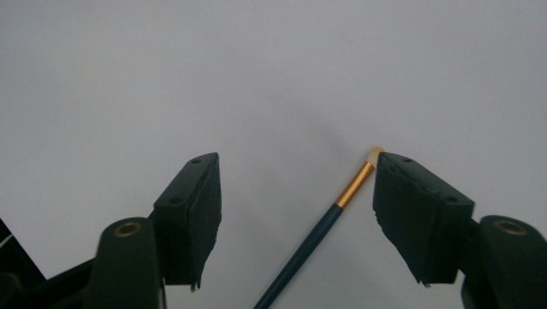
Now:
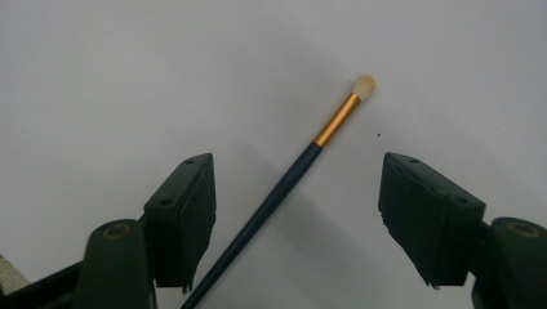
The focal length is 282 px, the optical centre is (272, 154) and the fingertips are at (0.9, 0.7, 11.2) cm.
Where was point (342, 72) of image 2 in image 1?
[357, 144]
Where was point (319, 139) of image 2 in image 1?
[340, 201]
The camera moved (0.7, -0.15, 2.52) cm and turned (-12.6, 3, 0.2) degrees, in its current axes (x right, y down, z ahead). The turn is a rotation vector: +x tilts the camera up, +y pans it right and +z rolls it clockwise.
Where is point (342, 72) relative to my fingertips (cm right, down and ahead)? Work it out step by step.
Same point in image 1: (357, 144)
Lens distortion: small
With the camera's turn undone = (357, 144) rotated by (12.6, -3, -0.2) degrees = (343, 81)
Parallax in y = 81 - 72 = 9 px, too small to triangulate
Estimated depth ≈ 15.7 cm
Right of the camera = (x - centre x) * depth / focal length = (342 - 272) * 15.7 / 282 = 3.9 cm
Down from the camera = (y - centre y) * depth / focal length = (72 - 154) * 15.7 / 282 = -4.6 cm
Offset = (right, down, depth) - fingertips = (3.9, -4.6, 15.7) - (0.9, 0.7, 11.2) = (3.0, -5.3, 4.5) cm
Would closing now pinch that exact spot? no
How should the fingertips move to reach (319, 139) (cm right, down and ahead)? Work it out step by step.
Same point in image 1: (340, 201)
Lens distortion: small
With the camera's turn undone = (340, 201) rotated by (12.6, -3, -0.2) degrees = (324, 138)
Parallax in x = 324 - 319 = 5 px, too small to triangulate
Estimated depth ≈ 14.8 cm
Right of the camera = (x - centre x) * depth / focal length = (319 - 272) * 14.8 / 282 = 2.5 cm
Down from the camera = (y - centre y) * depth / focal length = (139 - 154) * 14.8 / 282 = -0.8 cm
Offset = (right, down, depth) - fingertips = (2.5, -0.8, 14.8) - (0.9, 0.7, 11.2) = (1.6, -1.5, 3.6) cm
Would closing now pinch that exact spot? no
